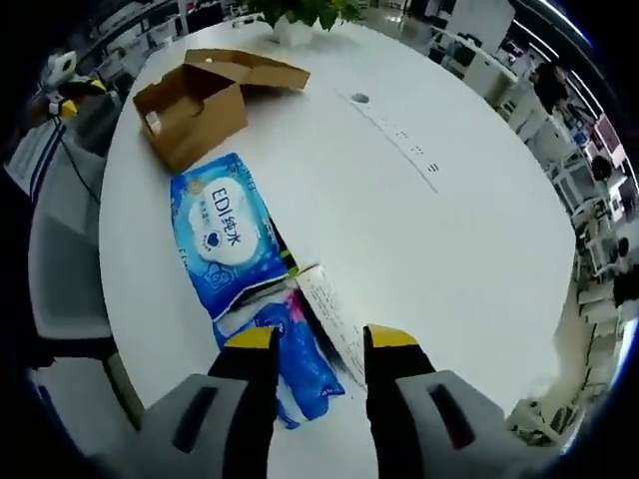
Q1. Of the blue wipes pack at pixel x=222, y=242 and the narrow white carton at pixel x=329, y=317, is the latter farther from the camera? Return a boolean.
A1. False

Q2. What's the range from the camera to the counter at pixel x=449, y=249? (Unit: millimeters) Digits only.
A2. 260

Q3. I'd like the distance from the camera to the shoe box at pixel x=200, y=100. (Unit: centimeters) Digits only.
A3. 35.3

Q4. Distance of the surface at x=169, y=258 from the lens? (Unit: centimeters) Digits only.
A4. 23.3

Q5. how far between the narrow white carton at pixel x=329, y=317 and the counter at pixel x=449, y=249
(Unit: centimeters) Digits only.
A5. 20.7

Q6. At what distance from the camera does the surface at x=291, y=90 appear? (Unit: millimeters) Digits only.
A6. 370

